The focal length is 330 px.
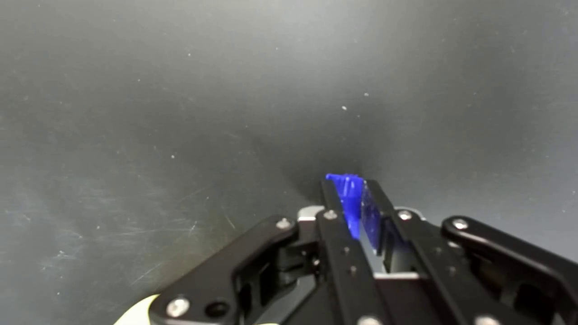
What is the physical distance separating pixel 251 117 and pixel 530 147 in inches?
5.84

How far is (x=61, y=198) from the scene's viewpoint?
7.36 inches

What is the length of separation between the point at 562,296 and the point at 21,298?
10.31 inches

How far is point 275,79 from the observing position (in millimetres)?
173

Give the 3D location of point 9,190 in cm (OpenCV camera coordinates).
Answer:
(-15.8, 1.5, 18.7)

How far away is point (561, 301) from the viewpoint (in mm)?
90

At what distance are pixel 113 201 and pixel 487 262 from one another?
183 millimetres

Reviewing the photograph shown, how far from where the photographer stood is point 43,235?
0.191 meters

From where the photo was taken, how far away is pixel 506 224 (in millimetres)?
183

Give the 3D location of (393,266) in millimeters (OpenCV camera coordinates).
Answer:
(38, 38, 122)

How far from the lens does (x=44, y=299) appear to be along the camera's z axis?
0.198 meters

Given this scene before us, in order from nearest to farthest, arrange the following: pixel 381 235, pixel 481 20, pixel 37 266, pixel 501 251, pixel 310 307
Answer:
pixel 310 307
pixel 501 251
pixel 381 235
pixel 481 20
pixel 37 266

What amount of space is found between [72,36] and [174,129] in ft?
0.228

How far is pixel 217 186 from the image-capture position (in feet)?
0.602

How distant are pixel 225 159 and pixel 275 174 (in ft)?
0.094

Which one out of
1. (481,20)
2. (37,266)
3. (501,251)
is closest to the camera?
(501,251)

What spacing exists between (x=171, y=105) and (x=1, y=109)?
0.093 meters

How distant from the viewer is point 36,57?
0.174 meters

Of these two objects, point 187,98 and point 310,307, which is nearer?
point 310,307

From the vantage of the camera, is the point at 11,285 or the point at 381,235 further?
the point at 11,285

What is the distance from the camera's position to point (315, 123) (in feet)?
0.578

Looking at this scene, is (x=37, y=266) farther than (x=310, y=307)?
Yes

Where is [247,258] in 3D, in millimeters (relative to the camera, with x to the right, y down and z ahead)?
(-13, 29, 101)
